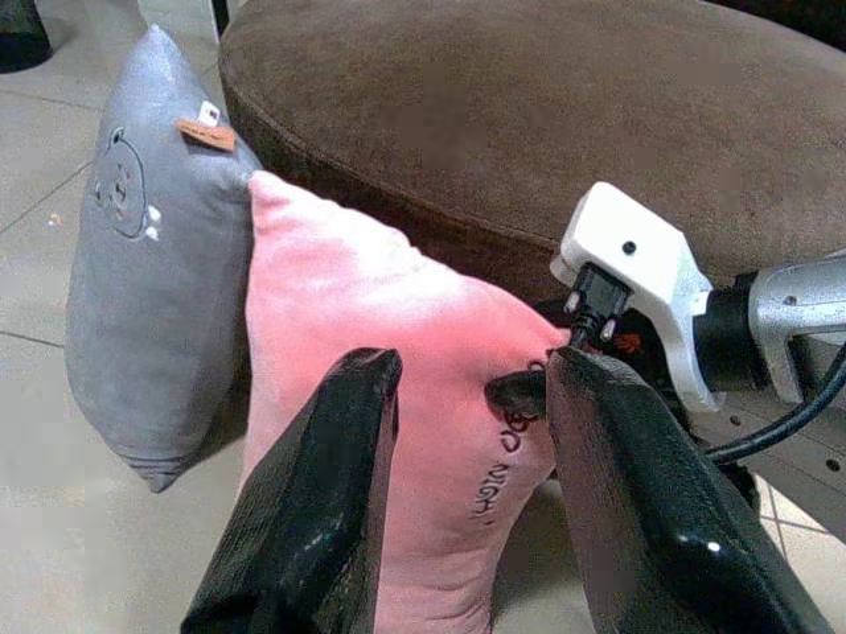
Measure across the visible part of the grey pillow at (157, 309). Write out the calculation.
Real size ≈ 40.5 cm
Endpoints: (145, 479), (178, 48)
Size in pixels = √((178 - 145)² + (479 - 48)²) = 432 px
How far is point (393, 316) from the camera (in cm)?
30.4
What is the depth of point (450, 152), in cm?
35.1
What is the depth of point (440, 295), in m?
0.296
